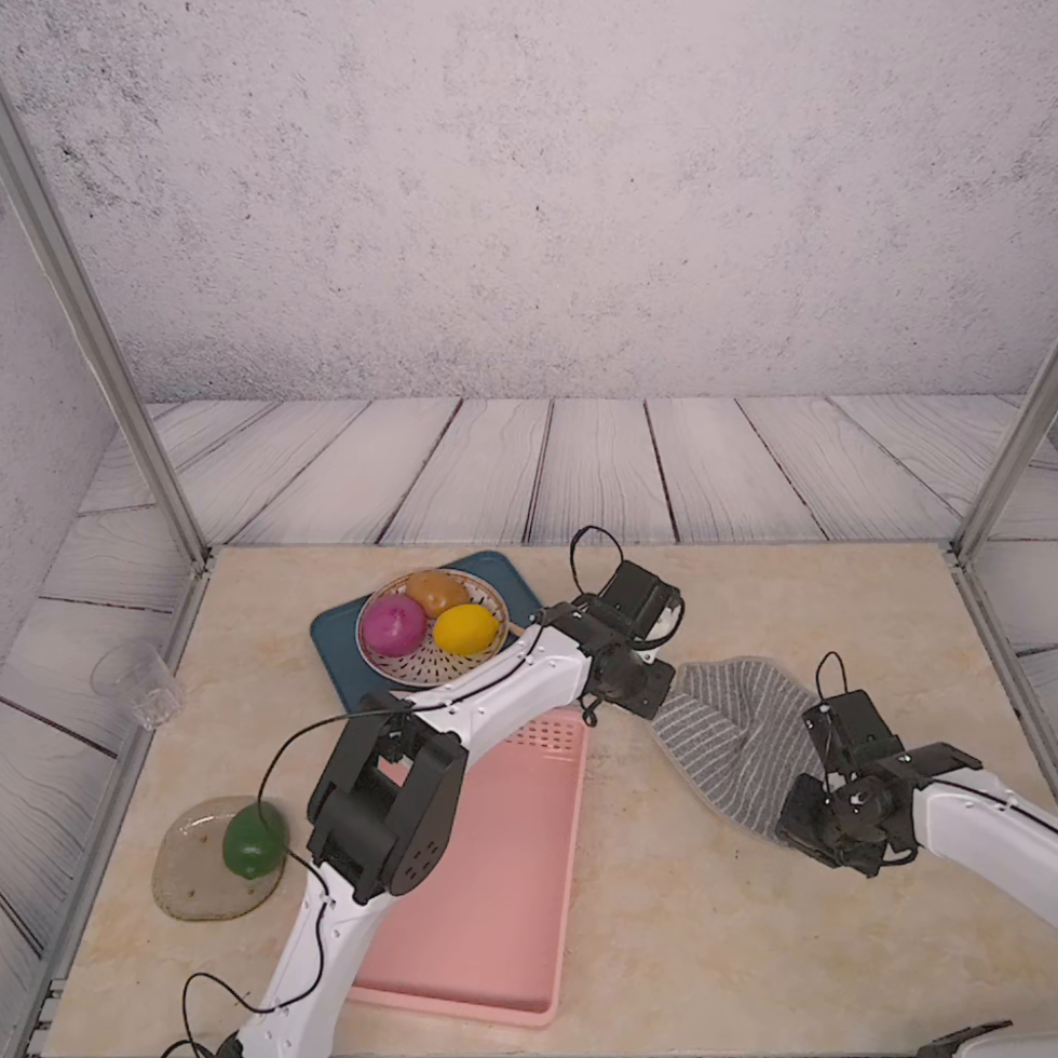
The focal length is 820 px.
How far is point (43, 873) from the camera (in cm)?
89.9
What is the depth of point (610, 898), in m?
0.900
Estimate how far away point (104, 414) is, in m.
1.039
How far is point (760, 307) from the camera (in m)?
0.986
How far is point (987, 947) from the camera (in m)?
0.858
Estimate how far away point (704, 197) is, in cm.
89.1
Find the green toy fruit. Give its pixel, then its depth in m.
(255, 841), 0.873 m
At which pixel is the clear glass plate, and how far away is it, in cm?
(193, 878), 89.5 cm
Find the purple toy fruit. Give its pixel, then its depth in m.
(392, 624), 1.057 m
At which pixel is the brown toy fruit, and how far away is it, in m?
(437, 591), 1.115 m
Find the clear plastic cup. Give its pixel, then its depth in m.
(136, 674), 1.048 m
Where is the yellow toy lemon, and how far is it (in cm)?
(469, 628), 108.0 cm
